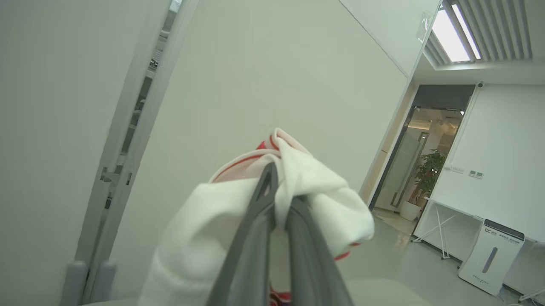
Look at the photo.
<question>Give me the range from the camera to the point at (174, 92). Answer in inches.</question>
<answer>20.7 inches.</answer>
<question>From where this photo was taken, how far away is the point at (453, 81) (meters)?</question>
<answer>3.388 meters.</answer>
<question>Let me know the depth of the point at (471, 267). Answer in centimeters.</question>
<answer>221.5 centimeters.</answer>
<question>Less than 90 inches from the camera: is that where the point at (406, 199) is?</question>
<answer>No.</answer>
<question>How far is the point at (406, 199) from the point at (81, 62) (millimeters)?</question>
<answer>5025 millimeters.</answer>
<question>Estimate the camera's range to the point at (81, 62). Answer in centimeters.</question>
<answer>42.3 centimeters.</answer>
